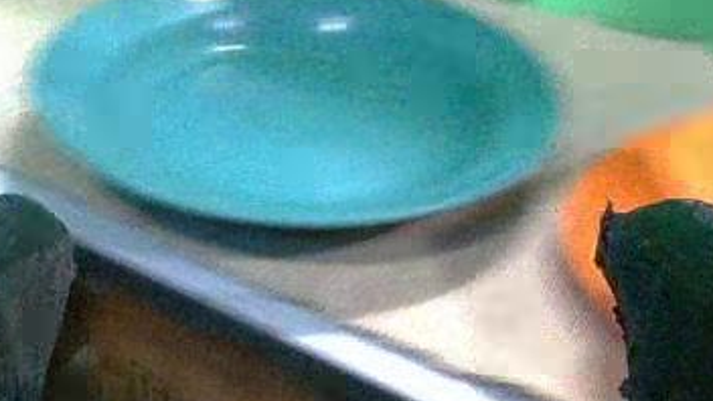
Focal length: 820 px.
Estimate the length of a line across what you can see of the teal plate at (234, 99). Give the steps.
Real size ~ 20.7 cm
Edge pixels: (33, 99), (553, 99)
Apparent size = 553 - 33 = 520 px
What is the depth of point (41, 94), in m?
0.319
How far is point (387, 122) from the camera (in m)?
0.360
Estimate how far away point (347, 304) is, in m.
0.274
